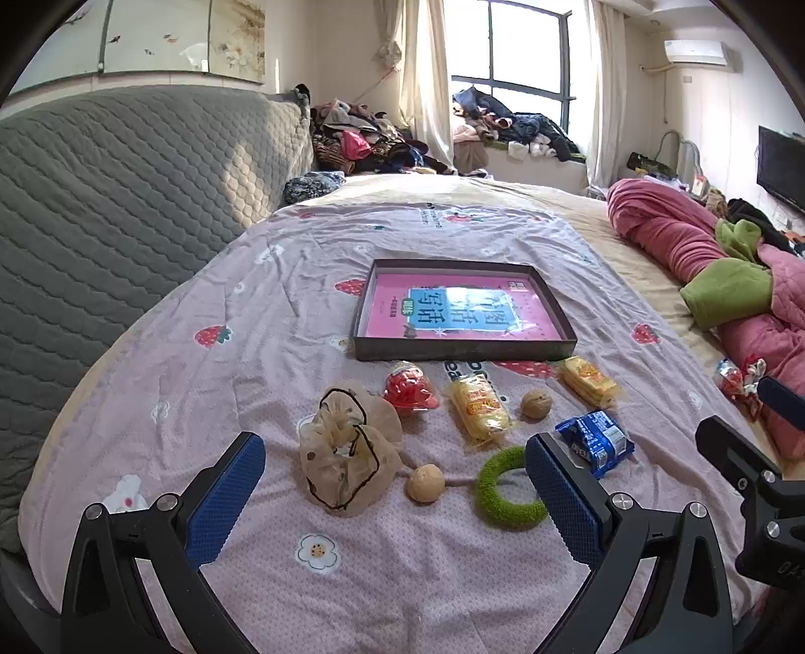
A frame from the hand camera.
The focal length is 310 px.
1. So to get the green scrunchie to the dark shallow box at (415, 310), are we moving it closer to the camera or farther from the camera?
farther
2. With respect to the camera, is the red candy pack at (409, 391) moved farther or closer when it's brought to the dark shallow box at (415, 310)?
farther
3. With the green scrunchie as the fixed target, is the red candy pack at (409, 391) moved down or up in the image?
down
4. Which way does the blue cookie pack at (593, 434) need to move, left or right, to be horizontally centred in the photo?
left
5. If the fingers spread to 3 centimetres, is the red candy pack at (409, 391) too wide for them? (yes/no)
yes
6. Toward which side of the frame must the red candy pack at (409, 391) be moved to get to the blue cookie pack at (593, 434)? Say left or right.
right
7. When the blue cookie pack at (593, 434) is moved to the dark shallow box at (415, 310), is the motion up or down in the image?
up
